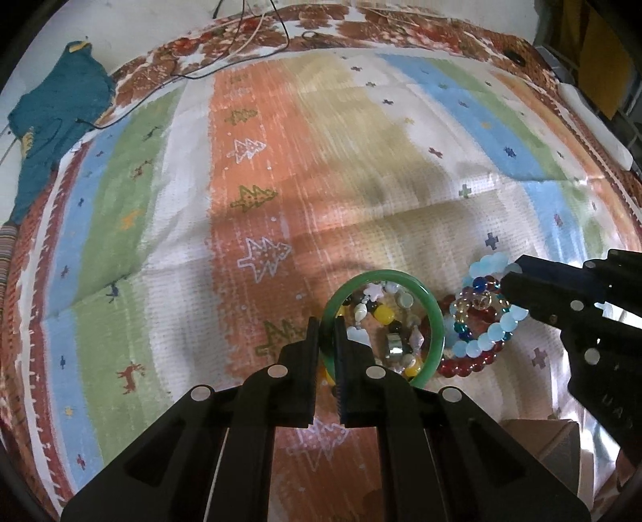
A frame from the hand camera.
The surface at column 442, row 400 or the surface at column 356, row 240, farther from camera?
the surface at column 356, row 240

The surface at column 389, row 336 or the surface at column 394, row 209, farther from camera?
the surface at column 394, row 209

How far does the surface at column 147, row 358 lie from the point of view of this shot?
around 143 millimeters

Give the depth of the surface at column 369, row 280 relative to the camera.
around 134 millimeters

